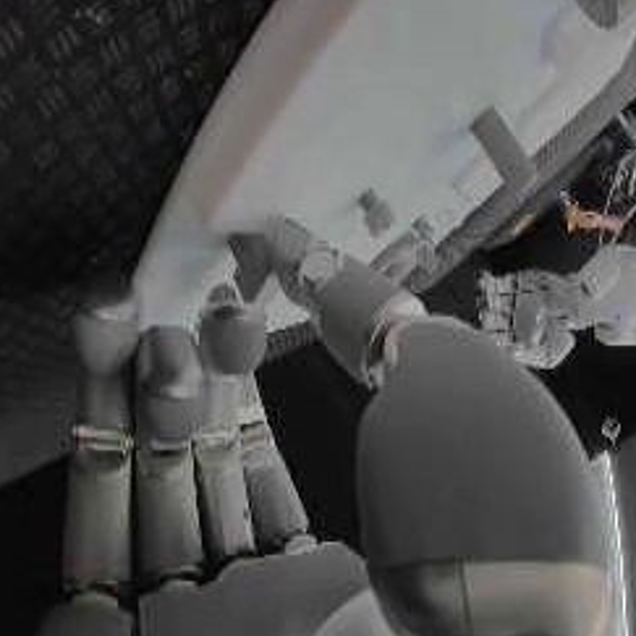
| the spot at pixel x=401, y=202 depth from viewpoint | 19 cm |
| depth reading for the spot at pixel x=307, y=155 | 11 cm |
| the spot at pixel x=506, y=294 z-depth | 45 cm |
